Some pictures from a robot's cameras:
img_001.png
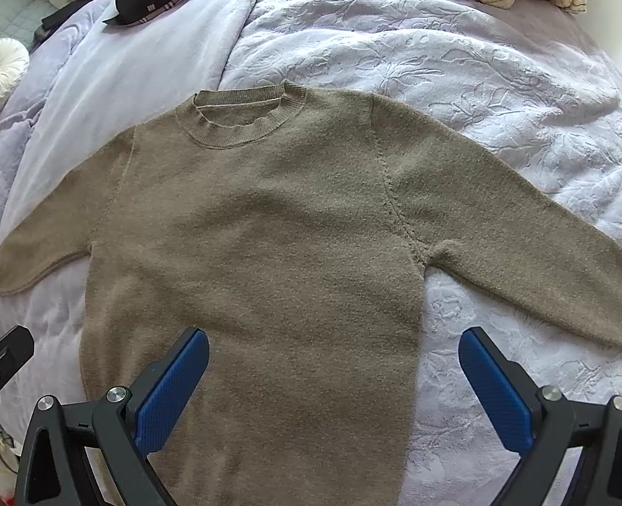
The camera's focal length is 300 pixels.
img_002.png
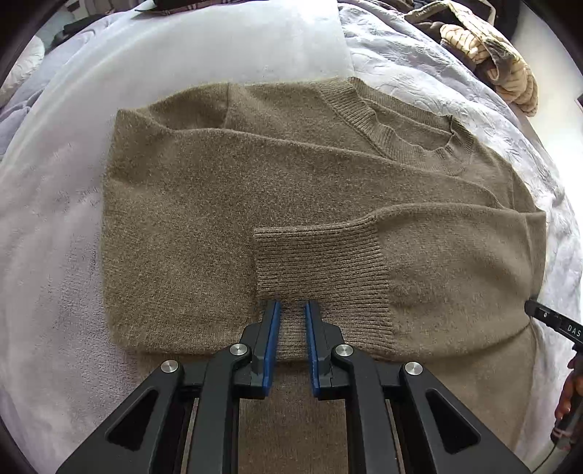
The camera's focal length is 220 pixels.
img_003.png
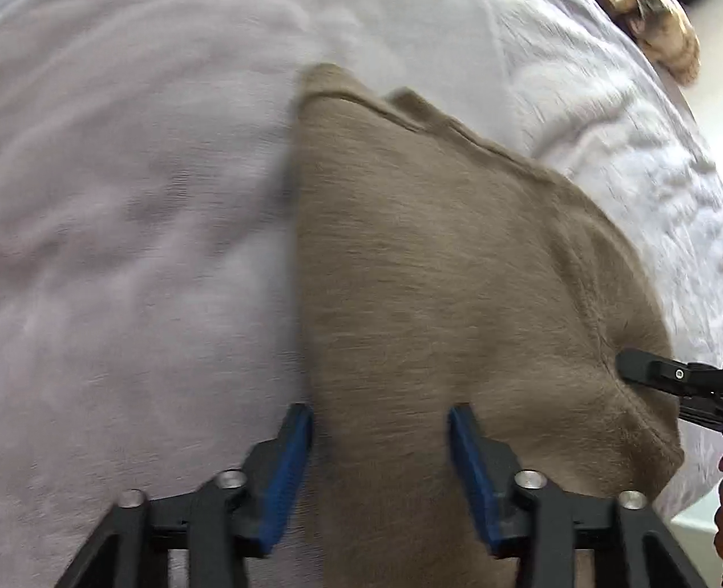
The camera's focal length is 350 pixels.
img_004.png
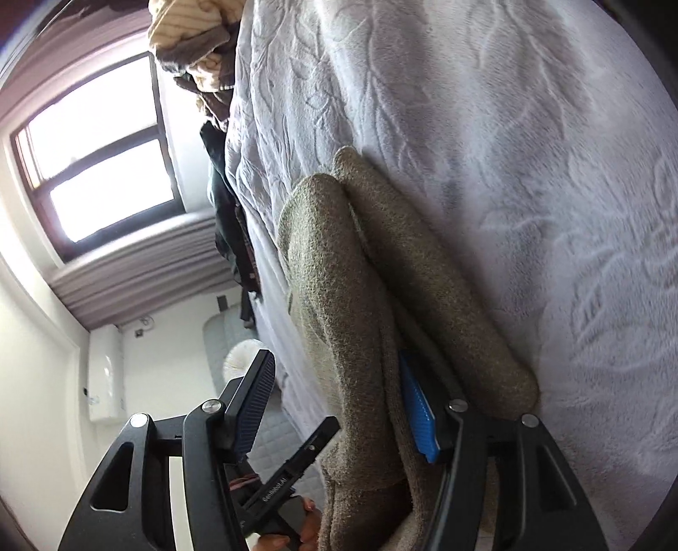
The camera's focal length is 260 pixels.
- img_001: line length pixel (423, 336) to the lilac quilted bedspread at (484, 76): 32cm
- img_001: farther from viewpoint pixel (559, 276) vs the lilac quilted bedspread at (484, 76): the lilac quilted bedspread at (484, 76)
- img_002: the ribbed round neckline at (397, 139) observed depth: 16cm
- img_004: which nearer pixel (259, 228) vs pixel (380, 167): pixel (380, 167)
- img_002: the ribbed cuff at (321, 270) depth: 12cm
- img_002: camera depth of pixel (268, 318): 10cm
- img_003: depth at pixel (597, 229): 19cm
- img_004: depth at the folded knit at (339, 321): 10cm
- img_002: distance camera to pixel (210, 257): 11cm
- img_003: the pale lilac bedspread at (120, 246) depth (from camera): 13cm
